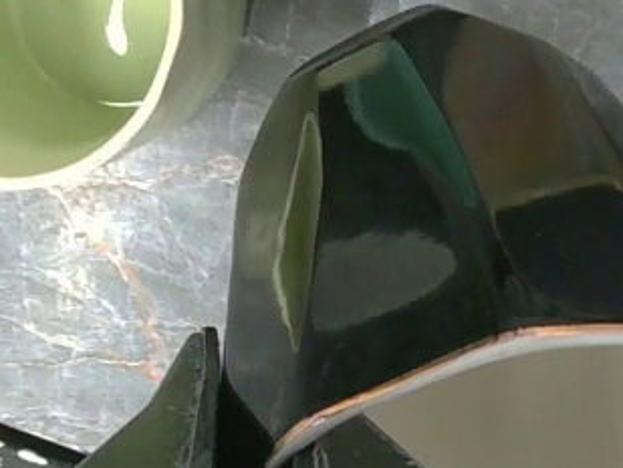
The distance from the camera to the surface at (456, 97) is 13 centimeters.
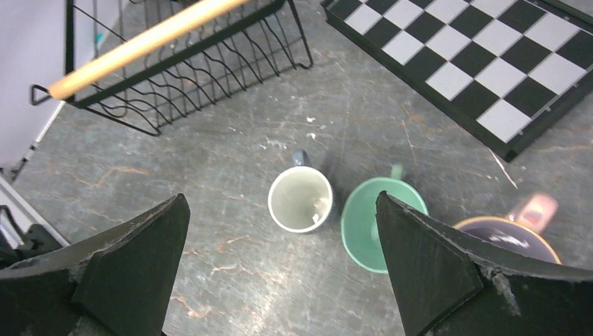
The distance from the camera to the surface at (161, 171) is 52 centimeters.
